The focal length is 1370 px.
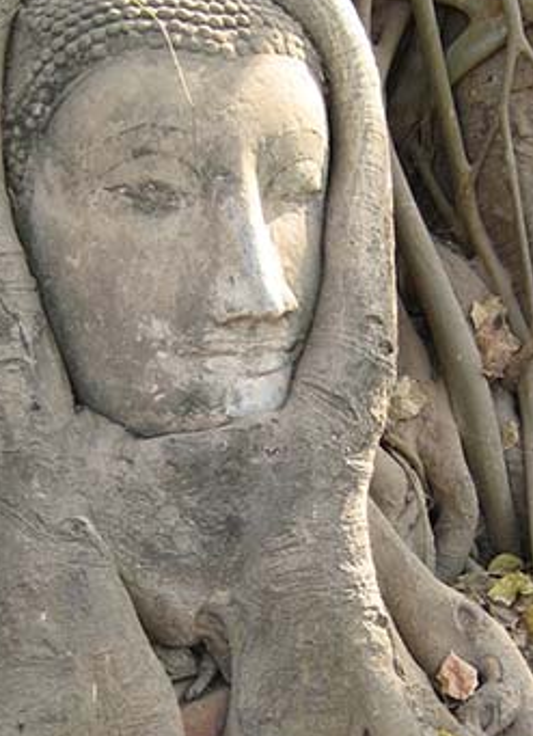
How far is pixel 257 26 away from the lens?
3116mm

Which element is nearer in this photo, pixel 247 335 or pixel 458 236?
pixel 247 335

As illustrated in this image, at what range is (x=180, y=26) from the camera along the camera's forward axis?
3025mm

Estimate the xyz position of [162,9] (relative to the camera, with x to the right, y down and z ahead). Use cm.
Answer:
(-22, -76, 303)

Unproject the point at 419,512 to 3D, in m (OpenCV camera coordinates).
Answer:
(0.40, 0.38, 3.58)

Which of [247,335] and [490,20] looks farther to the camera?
[490,20]

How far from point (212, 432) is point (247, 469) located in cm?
11

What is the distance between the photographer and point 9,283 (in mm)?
2893

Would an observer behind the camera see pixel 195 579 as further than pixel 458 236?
No

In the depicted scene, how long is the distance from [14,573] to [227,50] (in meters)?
1.21

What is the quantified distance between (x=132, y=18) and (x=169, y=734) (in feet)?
4.96

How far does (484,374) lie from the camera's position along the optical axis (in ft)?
12.7

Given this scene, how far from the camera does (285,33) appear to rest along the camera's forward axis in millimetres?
3163

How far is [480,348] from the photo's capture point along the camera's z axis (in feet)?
12.8

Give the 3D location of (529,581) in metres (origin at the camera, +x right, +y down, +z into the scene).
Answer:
(0.71, 0.57, 3.67)

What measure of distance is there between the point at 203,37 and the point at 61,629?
51.2 inches

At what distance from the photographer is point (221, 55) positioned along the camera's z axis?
304 cm

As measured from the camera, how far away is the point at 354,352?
3.03m

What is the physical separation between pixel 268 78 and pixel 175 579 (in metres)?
1.11

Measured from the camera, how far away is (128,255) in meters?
2.96

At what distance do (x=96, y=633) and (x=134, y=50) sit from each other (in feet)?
4.05
